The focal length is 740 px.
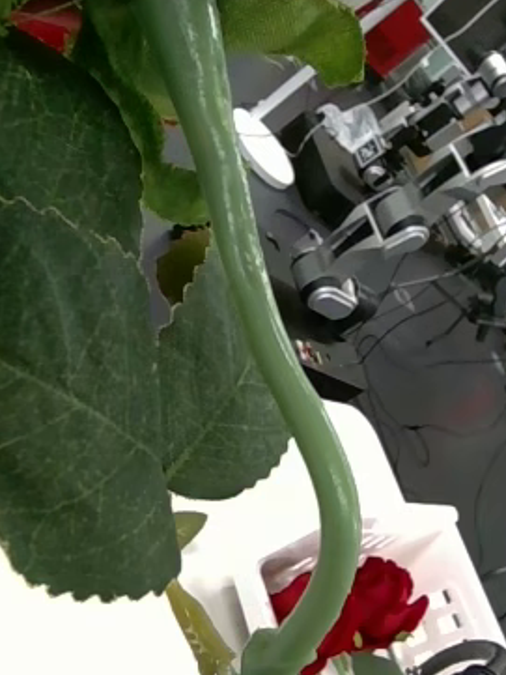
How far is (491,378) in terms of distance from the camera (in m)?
4.807

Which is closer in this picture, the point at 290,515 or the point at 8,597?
the point at 8,597

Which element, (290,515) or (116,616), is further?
(290,515)

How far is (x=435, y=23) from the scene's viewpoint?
3.166 metres

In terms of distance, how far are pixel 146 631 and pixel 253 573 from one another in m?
0.104

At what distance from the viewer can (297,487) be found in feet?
2.584

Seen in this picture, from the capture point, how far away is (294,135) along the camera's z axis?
399.0 cm

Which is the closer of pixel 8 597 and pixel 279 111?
pixel 8 597

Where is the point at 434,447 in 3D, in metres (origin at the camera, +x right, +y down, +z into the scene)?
(0.838, 0.511, 3.385)

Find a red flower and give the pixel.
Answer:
(351, 606)

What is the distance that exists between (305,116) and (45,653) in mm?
3907

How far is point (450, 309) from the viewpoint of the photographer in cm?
465.2

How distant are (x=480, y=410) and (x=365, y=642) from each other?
152.52 inches

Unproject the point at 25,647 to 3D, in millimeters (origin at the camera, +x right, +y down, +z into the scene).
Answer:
(-141, 192, 452)

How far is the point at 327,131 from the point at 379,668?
389.4 cm

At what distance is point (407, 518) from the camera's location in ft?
2.251

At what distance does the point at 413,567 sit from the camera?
0.778 metres

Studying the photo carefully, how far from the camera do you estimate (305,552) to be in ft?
2.027
